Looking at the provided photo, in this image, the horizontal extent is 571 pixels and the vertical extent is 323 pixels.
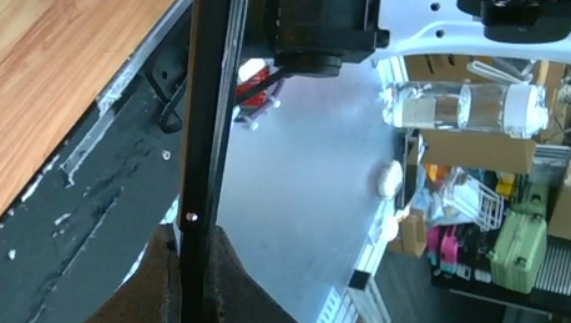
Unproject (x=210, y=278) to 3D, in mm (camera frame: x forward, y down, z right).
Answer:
(100, 22, -14)

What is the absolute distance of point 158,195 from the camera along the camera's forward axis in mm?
432

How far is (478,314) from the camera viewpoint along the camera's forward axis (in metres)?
4.739

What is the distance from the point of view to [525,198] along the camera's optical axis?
376.5 centimetres

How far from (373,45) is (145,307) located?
1.083ft

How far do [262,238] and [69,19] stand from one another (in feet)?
1.060

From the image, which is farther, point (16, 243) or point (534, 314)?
point (534, 314)

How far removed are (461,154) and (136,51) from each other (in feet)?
9.191

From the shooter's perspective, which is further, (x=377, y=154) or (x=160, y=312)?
(x=377, y=154)

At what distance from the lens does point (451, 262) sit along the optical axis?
3857 millimetres

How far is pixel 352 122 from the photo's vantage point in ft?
2.450

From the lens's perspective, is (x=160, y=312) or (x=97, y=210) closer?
(x=160, y=312)

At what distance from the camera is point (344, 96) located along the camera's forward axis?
716 millimetres

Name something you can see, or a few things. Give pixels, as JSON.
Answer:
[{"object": "dark shaft", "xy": [213, 50]}]

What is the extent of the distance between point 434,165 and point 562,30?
3329mm

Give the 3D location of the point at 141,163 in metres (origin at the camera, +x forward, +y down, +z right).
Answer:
(0.413, 0.002, -0.114)

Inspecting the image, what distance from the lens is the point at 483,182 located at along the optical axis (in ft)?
12.487

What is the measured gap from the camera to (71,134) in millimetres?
357
